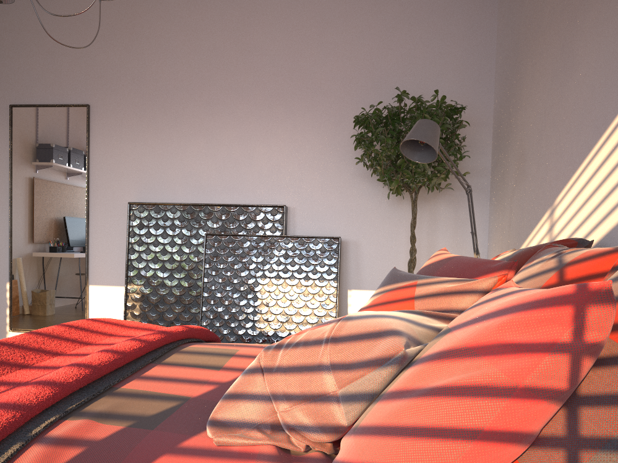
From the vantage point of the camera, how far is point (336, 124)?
13.7 feet

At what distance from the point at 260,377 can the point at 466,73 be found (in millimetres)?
3370

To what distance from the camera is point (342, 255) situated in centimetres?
416

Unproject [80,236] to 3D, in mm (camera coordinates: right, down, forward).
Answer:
(-1846, 41, 4423)

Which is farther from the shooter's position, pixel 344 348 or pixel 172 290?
pixel 172 290

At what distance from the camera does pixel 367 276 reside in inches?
163

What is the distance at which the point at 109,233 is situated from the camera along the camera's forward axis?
4.40m

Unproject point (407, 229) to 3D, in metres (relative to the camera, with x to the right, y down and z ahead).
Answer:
(0.73, -0.01, 4.09)

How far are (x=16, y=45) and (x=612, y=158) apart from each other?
14.7 feet

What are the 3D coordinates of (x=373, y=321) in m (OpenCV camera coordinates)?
(0.14, 0.20, 1.22)

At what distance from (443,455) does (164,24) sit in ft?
13.9

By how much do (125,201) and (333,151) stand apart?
5.60 ft

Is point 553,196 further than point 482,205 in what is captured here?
No

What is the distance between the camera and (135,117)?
4389 mm

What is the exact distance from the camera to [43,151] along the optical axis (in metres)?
4.47

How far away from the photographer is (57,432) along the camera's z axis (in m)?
1.25

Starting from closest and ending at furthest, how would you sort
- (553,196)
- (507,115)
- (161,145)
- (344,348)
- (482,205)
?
(344,348) < (553,196) < (507,115) < (482,205) < (161,145)

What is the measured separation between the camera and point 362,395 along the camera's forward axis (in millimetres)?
1106

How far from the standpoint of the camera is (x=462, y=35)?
407cm

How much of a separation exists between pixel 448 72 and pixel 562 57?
1633mm

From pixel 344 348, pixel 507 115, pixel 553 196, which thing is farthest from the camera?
pixel 507 115

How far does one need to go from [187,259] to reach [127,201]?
71cm

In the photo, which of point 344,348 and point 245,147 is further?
point 245,147
